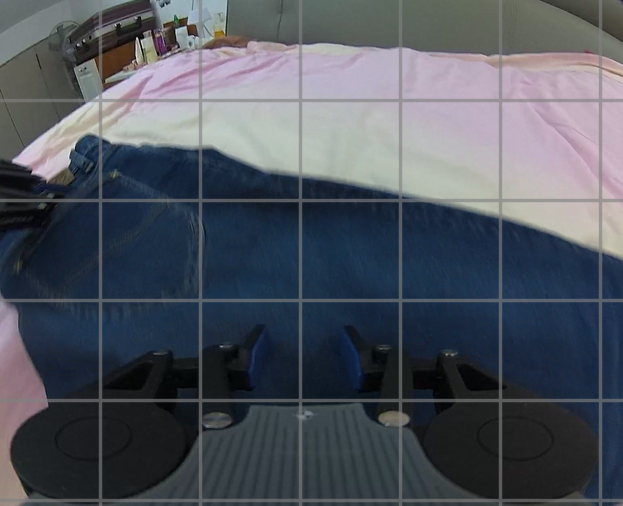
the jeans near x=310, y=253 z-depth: 186 mm
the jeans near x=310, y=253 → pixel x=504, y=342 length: 130 mm
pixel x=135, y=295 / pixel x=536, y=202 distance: 323 mm
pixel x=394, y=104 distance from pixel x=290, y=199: 200 mm
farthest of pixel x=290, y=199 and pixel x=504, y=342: pixel x=290, y=199
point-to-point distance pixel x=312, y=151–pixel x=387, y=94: 154 mm
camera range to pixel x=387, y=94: 327 mm
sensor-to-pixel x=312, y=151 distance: 262 mm
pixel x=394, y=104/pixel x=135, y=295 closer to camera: pixel x=135, y=295
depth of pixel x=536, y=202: 208 mm
